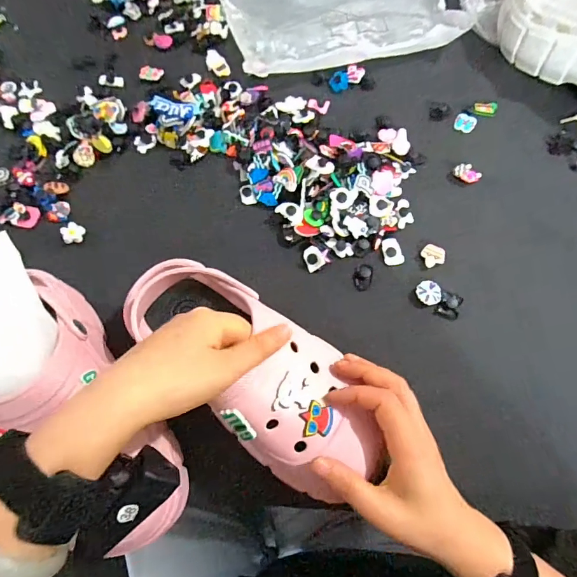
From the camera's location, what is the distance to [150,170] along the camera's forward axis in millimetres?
492

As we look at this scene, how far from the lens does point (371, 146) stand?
484 mm

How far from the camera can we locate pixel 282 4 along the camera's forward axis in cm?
57.7

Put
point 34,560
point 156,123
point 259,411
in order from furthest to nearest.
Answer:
point 156,123
point 259,411
point 34,560

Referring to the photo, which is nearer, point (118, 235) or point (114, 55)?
point (118, 235)

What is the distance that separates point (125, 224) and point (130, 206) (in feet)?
0.082

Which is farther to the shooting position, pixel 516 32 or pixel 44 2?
pixel 44 2

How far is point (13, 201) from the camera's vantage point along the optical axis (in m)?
0.464

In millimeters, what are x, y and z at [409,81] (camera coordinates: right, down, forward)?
(161, -270, 539)

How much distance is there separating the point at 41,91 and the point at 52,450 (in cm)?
51.0

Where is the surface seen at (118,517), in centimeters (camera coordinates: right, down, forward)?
(-10.3, 14.1, 23.7)

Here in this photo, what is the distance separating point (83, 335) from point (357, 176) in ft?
1.016

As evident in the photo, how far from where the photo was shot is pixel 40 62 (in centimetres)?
55.1

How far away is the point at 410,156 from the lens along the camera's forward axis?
0.487 meters

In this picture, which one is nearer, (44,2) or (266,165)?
(266,165)

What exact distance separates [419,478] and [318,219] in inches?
11.08

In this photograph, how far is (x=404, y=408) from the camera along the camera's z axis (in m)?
0.279

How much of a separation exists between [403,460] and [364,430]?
3.7 cm

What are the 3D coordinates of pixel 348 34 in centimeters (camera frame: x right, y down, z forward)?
(7.7, -31.9, 52.1)

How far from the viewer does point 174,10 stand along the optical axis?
1.948 feet

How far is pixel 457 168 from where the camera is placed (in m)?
0.473

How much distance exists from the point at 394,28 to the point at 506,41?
0.154 m

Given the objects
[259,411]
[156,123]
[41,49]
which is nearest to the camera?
[259,411]
